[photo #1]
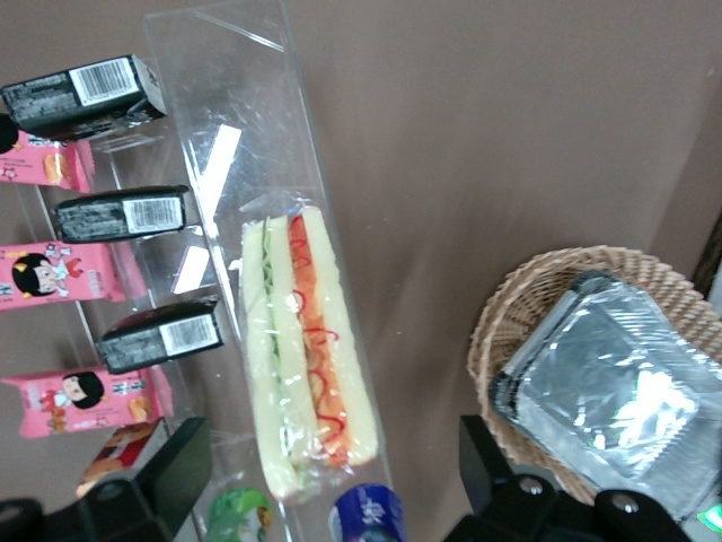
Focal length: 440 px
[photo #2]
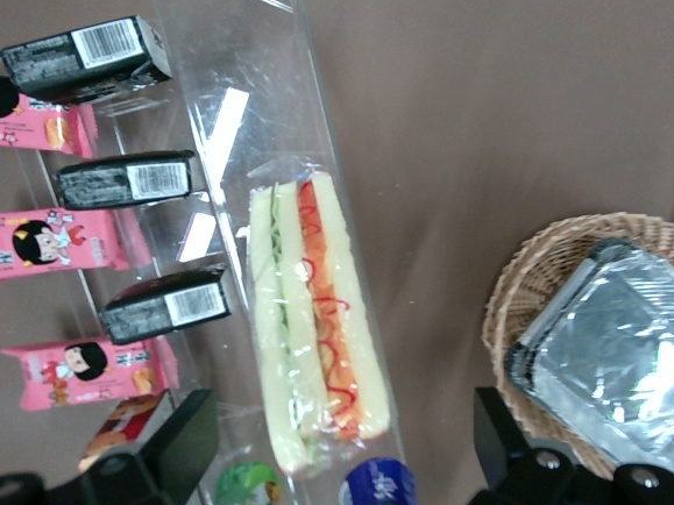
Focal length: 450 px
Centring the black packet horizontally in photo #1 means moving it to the right.
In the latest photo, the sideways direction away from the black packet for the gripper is right.
